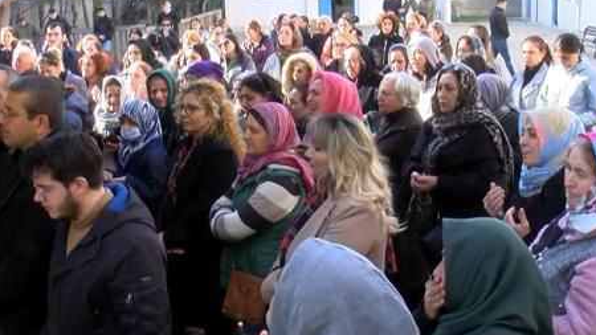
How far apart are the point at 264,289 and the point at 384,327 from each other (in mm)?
1971

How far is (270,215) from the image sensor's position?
3944mm

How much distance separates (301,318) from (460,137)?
3.19 m

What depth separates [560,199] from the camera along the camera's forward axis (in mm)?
3564

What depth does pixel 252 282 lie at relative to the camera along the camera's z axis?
4042mm

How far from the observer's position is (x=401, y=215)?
5075mm

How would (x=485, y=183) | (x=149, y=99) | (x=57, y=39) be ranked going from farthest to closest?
1. (x=57, y=39)
2. (x=149, y=99)
3. (x=485, y=183)

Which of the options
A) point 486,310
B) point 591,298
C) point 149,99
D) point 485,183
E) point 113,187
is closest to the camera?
point 486,310

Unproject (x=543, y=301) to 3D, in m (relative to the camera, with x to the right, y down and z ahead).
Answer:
(0.68, 0.37, 2.25)

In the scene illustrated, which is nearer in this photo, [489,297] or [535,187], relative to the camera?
[489,297]

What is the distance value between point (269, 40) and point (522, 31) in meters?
24.3

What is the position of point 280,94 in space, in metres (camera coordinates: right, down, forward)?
(-0.12, -0.51, 5.80)

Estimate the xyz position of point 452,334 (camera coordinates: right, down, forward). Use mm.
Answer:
(420, 455, 2228)

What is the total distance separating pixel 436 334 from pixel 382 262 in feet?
3.45

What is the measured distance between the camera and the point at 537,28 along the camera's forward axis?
3625 cm

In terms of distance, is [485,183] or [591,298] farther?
[485,183]

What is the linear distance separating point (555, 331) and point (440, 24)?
884cm

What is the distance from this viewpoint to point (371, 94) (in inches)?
292

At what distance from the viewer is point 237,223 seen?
3.99 meters

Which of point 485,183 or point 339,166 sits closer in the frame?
point 339,166

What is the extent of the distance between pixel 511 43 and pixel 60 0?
15.8 metres

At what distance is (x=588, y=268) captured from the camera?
8.71 ft

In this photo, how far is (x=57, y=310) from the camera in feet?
10.1
